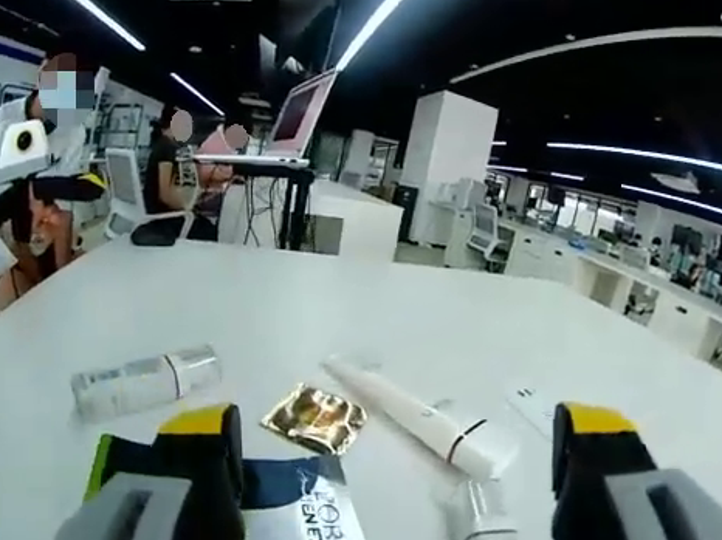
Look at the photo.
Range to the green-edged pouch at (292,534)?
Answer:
It's 12.5 cm away.
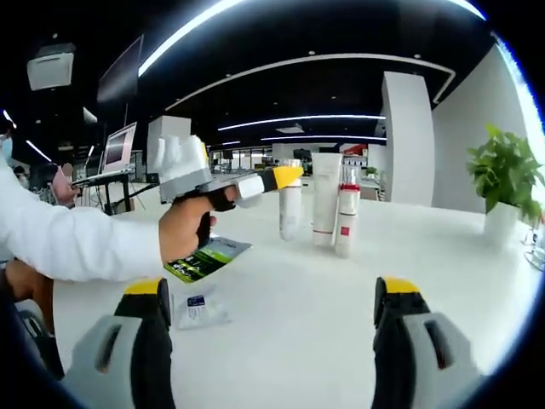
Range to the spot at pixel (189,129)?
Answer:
It's 444.3 cm away.
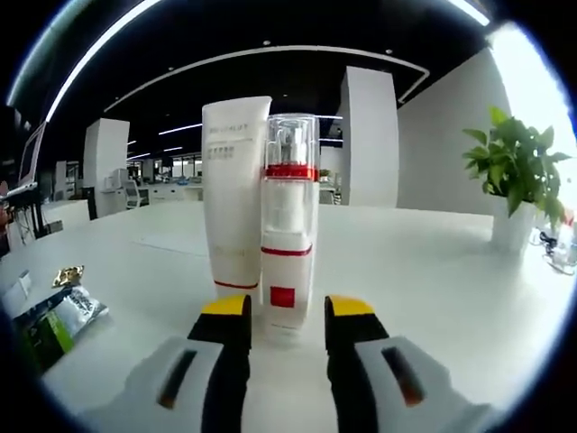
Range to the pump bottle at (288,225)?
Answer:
It's 10.5 cm away.
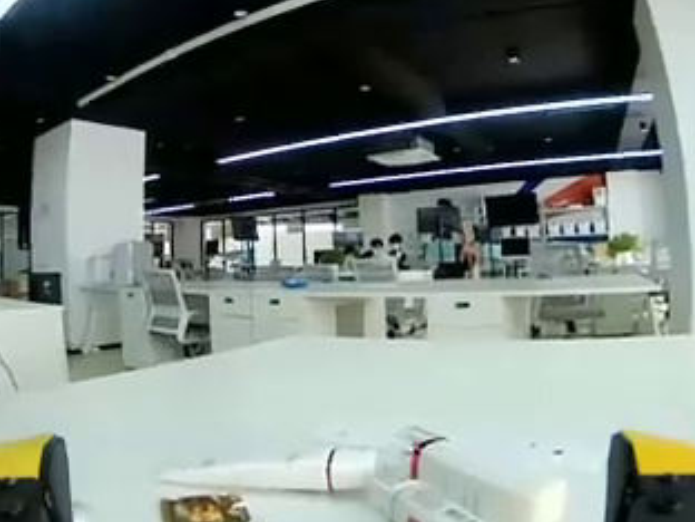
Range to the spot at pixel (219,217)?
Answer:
It's 494.4 cm away.
